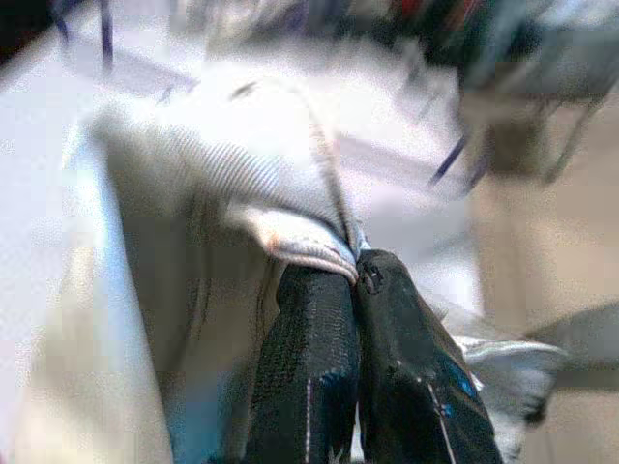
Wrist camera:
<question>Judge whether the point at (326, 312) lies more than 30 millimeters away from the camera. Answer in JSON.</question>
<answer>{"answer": true}</answer>
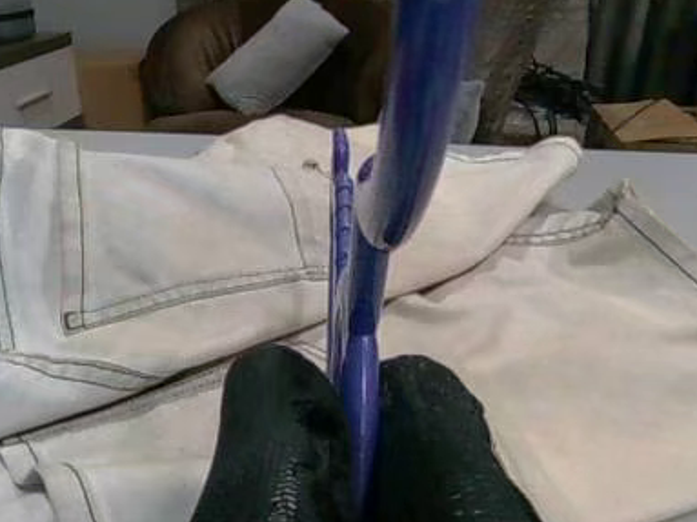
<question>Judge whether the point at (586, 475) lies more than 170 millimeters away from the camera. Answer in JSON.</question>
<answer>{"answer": true}</answer>
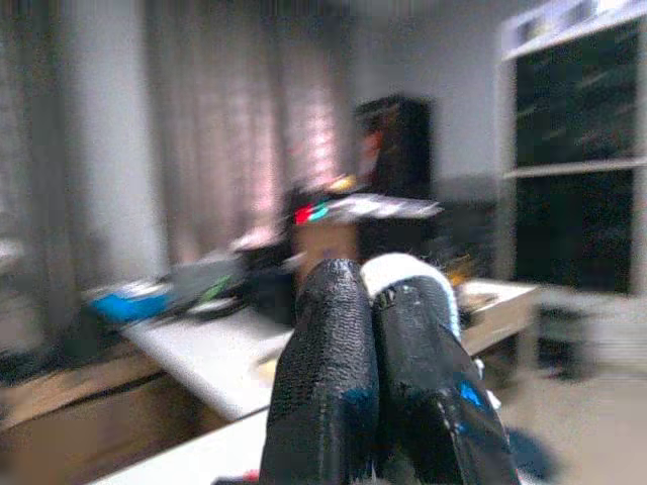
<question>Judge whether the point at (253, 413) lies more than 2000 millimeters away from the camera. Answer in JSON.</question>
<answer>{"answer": false}</answer>
